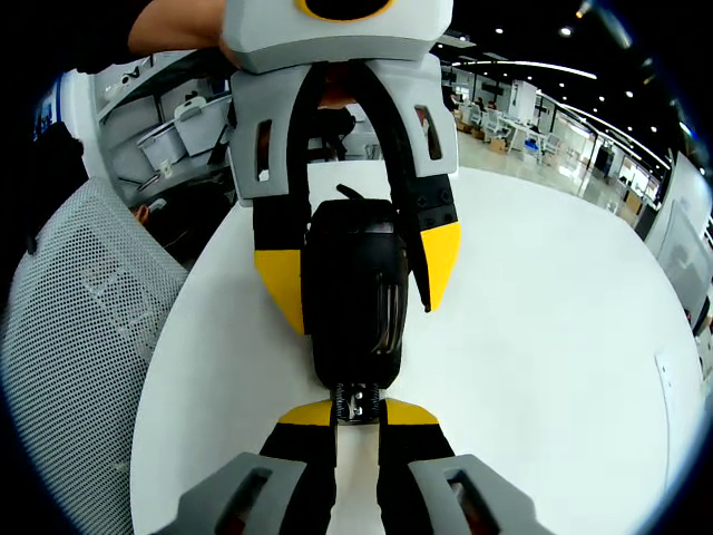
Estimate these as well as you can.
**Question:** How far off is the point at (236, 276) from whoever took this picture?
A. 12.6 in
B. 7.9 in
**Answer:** B.

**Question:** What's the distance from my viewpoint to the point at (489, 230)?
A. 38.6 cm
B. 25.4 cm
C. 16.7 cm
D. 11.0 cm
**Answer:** B.

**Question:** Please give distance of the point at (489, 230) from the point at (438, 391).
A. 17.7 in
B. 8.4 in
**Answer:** B.

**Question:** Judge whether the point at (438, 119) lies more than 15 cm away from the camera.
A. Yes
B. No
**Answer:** B.

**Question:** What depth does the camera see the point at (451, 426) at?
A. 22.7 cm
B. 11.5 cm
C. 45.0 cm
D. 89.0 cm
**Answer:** B.

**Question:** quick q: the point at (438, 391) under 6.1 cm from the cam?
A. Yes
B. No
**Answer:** B.

